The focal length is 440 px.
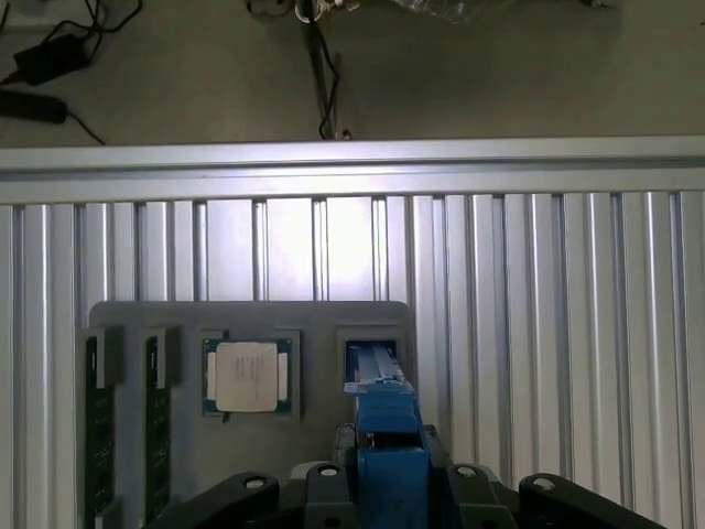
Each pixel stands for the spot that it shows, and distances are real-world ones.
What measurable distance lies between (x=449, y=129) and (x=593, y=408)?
0.964 m

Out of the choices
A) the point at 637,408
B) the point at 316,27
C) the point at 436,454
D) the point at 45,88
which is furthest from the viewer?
the point at 45,88

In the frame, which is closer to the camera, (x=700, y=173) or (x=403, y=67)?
(x=700, y=173)

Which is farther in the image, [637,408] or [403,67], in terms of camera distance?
[403,67]

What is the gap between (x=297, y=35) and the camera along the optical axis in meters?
1.149

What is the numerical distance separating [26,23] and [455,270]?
138.7cm

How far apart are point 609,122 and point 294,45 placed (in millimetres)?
862

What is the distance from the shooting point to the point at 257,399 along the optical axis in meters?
0.261

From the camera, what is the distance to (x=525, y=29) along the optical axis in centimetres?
115.1

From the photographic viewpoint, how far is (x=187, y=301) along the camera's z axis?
0.932 feet

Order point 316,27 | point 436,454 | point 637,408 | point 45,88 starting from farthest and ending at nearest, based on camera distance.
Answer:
point 45,88 > point 316,27 > point 637,408 > point 436,454

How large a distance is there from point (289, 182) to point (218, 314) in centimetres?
9.8

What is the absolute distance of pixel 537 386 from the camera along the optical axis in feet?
0.937

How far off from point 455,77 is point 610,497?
1083mm

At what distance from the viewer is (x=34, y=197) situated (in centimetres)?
28.5

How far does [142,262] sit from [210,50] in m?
1.063

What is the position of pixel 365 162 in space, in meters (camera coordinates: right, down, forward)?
(0.009, -0.072, 0.291)

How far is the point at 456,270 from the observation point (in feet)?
0.946

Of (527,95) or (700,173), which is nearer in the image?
(700,173)

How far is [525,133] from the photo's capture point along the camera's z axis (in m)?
1.132

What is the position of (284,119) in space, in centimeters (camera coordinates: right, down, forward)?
(-17.7, -39.6, 114.2)

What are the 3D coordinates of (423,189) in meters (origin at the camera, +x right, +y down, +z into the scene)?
(0.048, -0.054, 0.289)

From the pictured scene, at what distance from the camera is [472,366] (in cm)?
28.6
